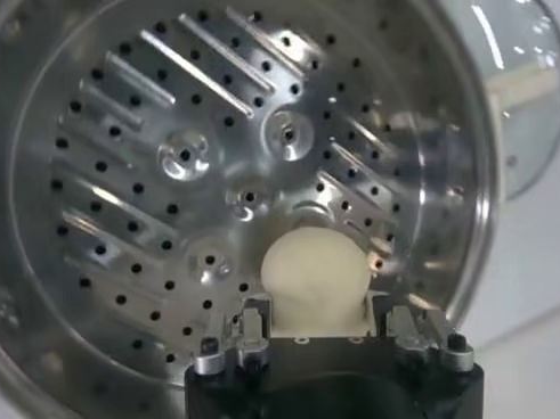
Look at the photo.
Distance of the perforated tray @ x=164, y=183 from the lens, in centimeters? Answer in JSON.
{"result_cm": 25.2}

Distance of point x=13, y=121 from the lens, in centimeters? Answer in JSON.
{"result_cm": 21.4}

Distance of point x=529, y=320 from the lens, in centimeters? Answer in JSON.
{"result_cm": 52.9}

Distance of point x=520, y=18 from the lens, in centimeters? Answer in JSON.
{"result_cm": 48.5}

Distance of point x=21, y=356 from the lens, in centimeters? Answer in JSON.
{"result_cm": 19.6}

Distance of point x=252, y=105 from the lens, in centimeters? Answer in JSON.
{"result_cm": 26.1}

